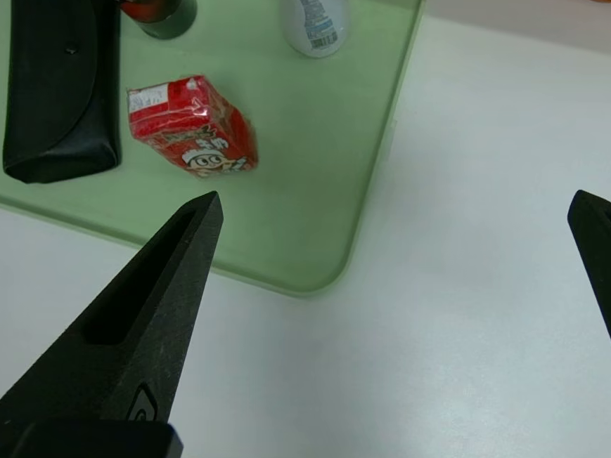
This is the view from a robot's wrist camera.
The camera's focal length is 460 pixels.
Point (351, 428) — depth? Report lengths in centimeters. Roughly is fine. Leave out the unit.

31

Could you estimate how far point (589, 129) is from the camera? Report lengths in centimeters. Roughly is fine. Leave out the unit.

30

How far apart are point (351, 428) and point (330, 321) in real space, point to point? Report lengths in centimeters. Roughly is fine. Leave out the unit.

7

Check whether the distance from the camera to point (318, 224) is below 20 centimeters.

Nope

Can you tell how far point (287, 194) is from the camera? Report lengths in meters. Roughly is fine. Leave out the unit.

0.34

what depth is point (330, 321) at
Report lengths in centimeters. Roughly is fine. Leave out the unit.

32

